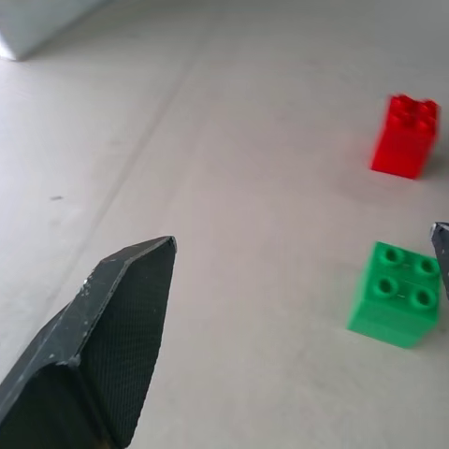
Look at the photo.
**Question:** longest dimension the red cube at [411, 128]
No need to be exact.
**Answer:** about 2 inches

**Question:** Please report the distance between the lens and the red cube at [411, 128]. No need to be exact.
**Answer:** about 8 inches

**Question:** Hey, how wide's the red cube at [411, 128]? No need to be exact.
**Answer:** about 1 inch

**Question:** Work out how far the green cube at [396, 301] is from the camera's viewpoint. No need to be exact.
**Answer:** about 6 inches

